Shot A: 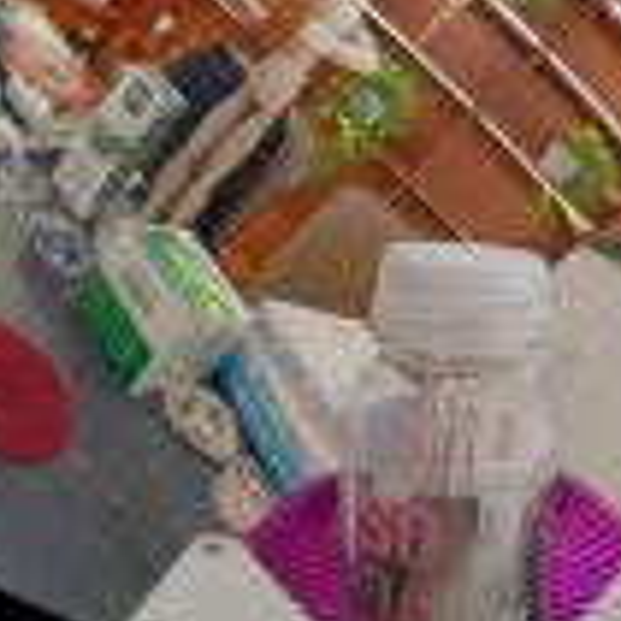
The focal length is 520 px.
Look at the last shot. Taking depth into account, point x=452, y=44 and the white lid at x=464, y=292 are 239.3 cm apart.
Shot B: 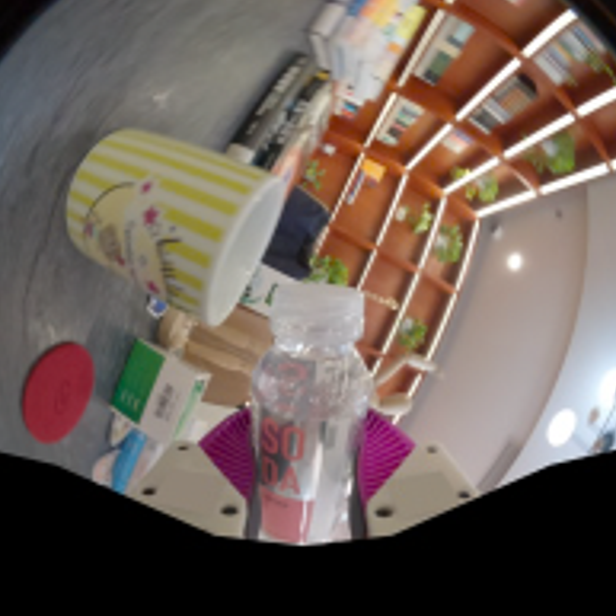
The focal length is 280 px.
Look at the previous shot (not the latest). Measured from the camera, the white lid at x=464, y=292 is 8.5 cm away.
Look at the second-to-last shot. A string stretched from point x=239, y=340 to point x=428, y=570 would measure 30.1 cm.
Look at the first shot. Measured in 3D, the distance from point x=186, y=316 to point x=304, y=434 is 11.3 cm.
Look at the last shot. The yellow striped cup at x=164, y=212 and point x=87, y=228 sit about 4.4 cm from each other.
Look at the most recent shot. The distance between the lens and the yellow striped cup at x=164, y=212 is 8.7 cm.
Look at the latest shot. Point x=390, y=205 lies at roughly 225.6 cm from the camera.
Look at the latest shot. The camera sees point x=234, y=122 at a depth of 21.2 cm.
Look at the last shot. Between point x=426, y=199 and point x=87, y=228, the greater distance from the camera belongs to point x=426, y=199.
